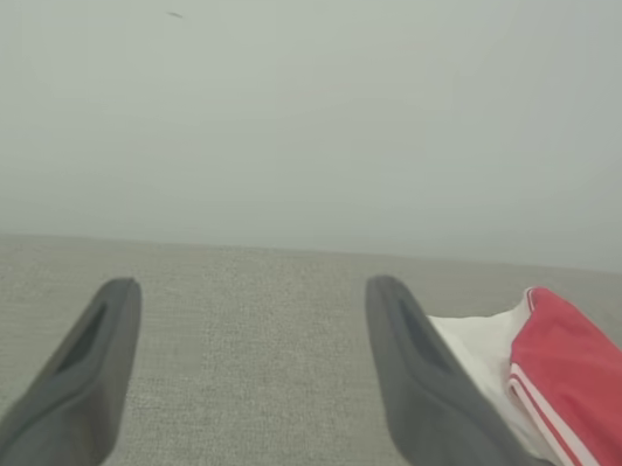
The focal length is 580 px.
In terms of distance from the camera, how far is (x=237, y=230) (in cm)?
64.0

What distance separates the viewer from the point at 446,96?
59.3 cm

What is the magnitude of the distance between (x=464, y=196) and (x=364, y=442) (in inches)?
16.43

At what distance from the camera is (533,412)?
27.7cm

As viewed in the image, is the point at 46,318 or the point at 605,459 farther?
the point at 46,318

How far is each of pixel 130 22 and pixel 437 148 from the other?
1.090 feet

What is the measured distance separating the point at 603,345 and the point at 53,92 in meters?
0.518

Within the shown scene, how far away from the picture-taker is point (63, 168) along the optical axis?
590mm

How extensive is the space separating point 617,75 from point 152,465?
1.906 feet

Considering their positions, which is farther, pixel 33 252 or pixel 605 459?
pixel 33 252

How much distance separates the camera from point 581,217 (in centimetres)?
67.1

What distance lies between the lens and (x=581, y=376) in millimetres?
289

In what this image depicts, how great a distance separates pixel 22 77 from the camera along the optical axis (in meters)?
0.546

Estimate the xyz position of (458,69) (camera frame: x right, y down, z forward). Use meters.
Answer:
(0.145, -0.162, 0.583)

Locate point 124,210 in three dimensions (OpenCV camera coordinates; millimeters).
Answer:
(-205, -25, 618)

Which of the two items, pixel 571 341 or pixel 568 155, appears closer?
pixel 571 341

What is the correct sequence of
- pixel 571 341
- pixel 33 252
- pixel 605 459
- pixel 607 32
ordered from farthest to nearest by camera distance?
pixel 607 32 → pixel 33 252 → pixel 571 341 → pixel 605 459

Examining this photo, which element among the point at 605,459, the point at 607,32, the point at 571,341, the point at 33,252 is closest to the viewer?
the point at 605,459

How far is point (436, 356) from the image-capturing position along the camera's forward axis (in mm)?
85

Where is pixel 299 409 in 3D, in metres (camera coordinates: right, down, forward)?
(-0.006, 0.092, 0.296)

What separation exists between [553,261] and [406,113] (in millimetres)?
262

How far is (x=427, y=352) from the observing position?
8.7 centimetres

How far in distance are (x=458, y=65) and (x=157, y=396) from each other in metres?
0.444
